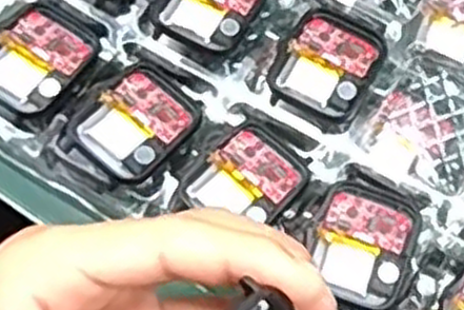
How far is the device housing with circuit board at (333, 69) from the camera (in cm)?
32.1
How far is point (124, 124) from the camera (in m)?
0.307
